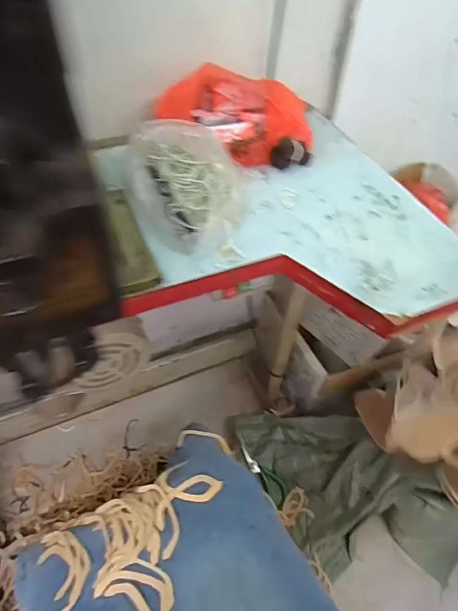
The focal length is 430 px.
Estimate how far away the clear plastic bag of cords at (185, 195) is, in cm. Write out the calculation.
Edge pixels: (185, 121), (185, 254)
Real size ≈ 17.3 cm
Size in pixels = 254 − 121 = 133 px
Depth = focal length × real size / size in pixels = 430 × 17.3 / 133 = 55.9 cm
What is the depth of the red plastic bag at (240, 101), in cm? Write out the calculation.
Edge pixels: (181, 80), (310, 151)
Real size ≈ 23.4 cm
Size in pixels = √((310 − 181)² + (151 − 80)²) = 147 px
Depth = focal length × real size / size in pixels = 430 × 23.4 / 147 = 68.4 cm
